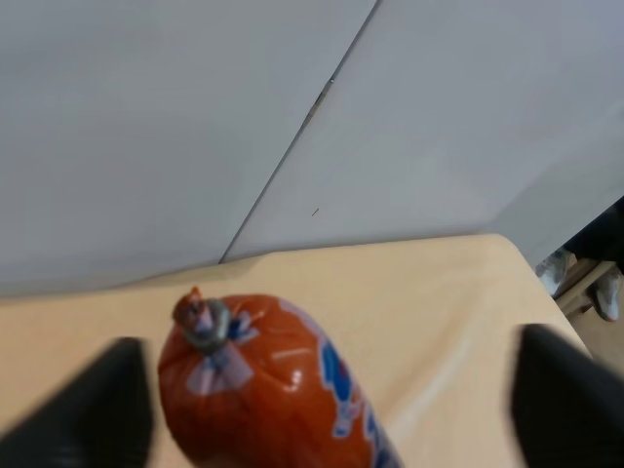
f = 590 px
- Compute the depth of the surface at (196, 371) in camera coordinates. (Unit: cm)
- about 7.9 cm
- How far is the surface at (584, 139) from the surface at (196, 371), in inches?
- about 31.1 in
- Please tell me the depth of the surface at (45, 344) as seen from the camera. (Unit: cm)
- about 43.7 cm
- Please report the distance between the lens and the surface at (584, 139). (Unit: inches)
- about 30.2 in
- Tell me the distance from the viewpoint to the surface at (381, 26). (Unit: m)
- about 0.412 m
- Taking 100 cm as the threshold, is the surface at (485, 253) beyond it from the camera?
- no
